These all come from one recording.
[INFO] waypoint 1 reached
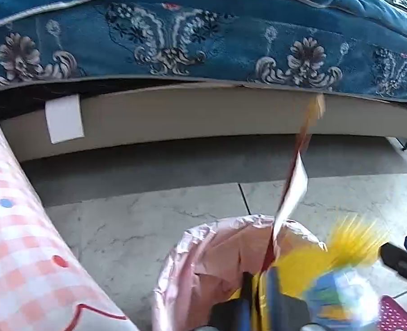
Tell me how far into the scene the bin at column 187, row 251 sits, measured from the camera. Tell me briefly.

13.4 inches, roughly.

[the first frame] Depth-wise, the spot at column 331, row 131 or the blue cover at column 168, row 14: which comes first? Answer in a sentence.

The blue cover at column 168, row 14 is nearer the lens.

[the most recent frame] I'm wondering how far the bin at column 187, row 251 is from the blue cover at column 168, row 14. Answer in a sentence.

I get 15.7 inches.

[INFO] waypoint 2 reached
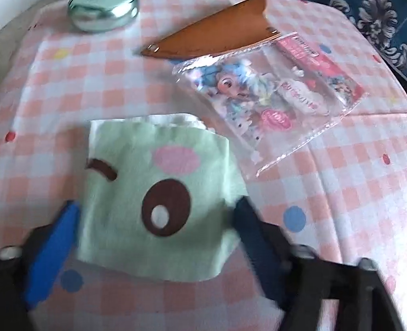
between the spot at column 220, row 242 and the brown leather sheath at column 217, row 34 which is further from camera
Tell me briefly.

Farther: the brown leather sheath at column 217, row 34

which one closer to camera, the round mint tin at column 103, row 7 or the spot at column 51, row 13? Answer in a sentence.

The round mint tin at column 103, row 7 is closest.

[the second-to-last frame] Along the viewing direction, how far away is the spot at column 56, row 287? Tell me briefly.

Roughly 6.5 inches.

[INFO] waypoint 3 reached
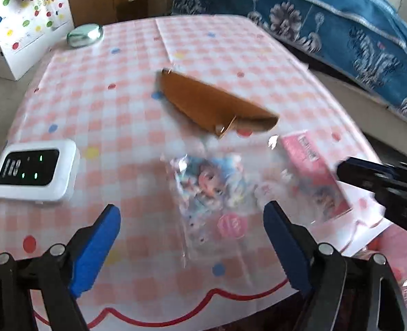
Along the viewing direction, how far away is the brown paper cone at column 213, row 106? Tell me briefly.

Approximately 7.7 inches.

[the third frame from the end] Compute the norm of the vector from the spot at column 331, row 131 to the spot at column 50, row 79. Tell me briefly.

approx 30.4 inches

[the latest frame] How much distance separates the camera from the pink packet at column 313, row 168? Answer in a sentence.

It's 7.2 inches away.

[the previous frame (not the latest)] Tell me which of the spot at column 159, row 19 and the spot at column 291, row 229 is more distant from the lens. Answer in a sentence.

That's the spot at column 159, row 19.

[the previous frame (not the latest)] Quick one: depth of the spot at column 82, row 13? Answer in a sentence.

I'd estimate 6.4 inches.

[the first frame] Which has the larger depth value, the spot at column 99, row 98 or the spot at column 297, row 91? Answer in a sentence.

The spot at column 297, row 91 is farther.

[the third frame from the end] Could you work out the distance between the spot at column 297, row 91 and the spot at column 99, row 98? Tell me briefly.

Just about 18.6 inches.

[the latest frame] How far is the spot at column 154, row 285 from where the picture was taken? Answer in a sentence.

I'd estimate 4.8 inches.

